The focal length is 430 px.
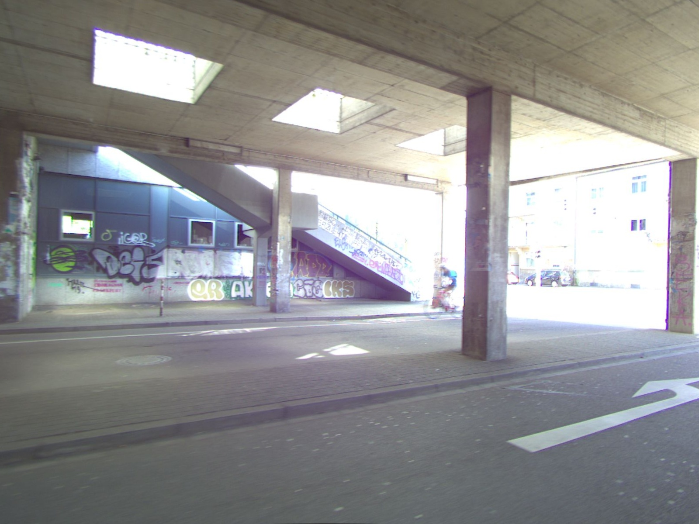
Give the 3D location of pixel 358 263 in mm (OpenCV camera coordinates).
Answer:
(386, 81, 18103)

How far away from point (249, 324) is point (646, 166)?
43.4 metres

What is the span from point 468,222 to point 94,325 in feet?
28.4

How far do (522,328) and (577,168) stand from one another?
282 inches

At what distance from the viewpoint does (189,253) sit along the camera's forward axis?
51.2ft

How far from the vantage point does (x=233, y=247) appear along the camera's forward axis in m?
16.5

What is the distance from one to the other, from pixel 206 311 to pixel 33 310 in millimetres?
4624

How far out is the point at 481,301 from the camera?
6662 millimetres

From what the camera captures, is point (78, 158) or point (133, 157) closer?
point (78, 158)

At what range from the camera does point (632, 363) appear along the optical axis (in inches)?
276

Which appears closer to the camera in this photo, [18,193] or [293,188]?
[18,193]

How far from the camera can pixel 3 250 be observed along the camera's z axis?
384 inches

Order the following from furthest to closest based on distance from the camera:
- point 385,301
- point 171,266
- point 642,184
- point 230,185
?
point 642,184 > point 385,301 > point 171,266 > point 230,185

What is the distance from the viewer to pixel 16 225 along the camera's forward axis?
32.5 feet

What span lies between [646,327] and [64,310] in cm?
1486

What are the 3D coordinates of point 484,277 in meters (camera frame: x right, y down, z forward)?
(2.06, 0.24, 6.68)

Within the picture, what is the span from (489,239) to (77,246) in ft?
42.9

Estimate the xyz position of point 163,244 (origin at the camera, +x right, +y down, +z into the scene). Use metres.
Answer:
(-6.68, -0.61, 15.11)

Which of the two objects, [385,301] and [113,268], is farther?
[385,301]

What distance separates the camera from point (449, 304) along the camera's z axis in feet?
47.0

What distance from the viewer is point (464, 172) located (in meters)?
6.97

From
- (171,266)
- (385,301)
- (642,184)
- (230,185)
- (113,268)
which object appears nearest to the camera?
(230,185)

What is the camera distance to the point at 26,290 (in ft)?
38.6
